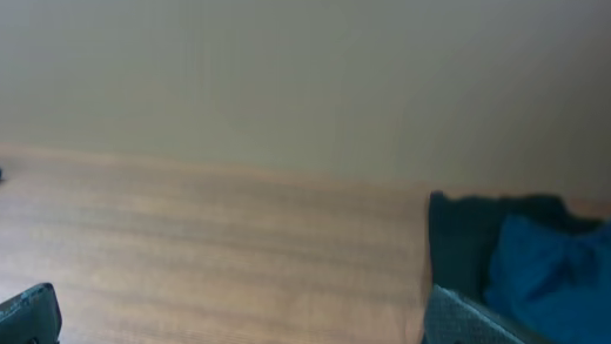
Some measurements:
Compared with the fingertips, the dark garment near 556,270 sits off to the side by 289 mm to the right.
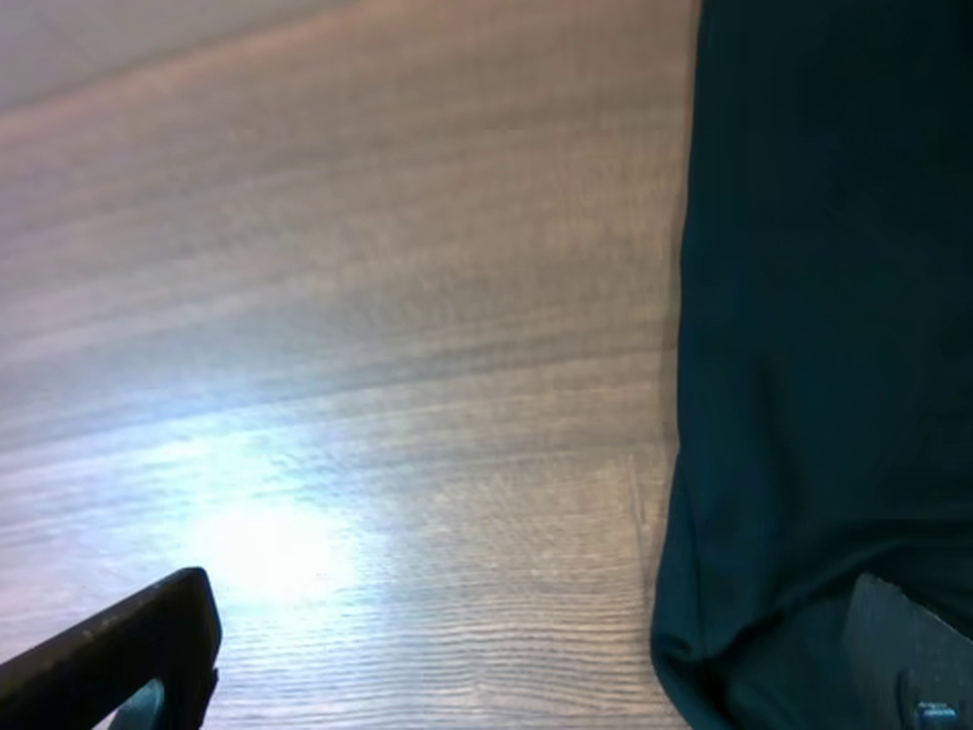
Compared with the fingertips, the dark garment near 943,260 sits off to the side by 159 mm to the right.
